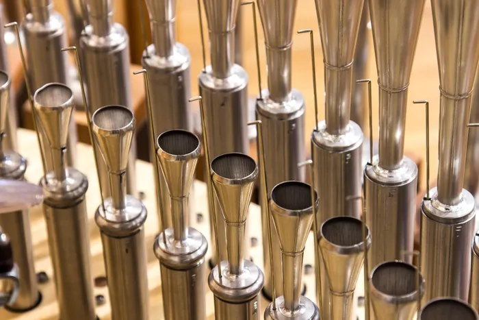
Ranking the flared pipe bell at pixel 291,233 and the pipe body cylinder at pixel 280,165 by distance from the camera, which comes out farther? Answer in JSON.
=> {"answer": "pipe body cylinder"}
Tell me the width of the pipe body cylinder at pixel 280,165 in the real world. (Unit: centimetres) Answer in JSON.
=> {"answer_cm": 3.5}
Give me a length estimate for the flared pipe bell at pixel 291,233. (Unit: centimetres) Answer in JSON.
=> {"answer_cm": 10.6}
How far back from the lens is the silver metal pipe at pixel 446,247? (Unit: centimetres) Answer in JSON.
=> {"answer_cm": 124.7}
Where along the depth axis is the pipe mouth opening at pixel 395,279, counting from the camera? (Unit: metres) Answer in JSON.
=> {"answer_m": 1.133}
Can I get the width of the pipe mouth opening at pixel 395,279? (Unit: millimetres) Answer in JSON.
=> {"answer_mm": 35}
